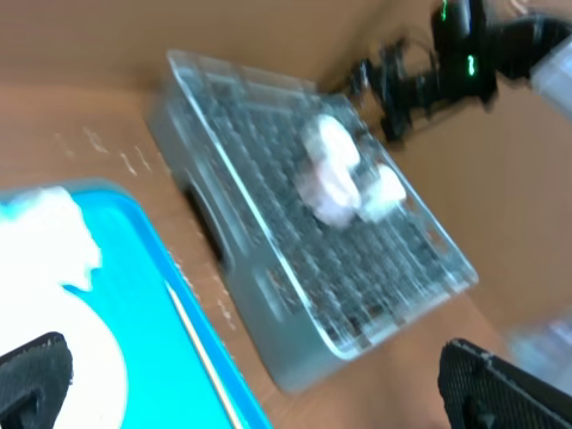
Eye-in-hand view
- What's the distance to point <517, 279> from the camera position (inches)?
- Approximately 35.6 inches.
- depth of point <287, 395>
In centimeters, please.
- The camera is 48.5 centimeters from point <287, 395>.
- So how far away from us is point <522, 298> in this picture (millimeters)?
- Roughly 906 millimeters from the viewpoint.
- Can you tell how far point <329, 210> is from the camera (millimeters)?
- About 663 millimeters from the camera.
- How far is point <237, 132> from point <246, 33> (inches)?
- roughly 8.7 inches
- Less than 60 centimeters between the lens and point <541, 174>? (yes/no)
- no
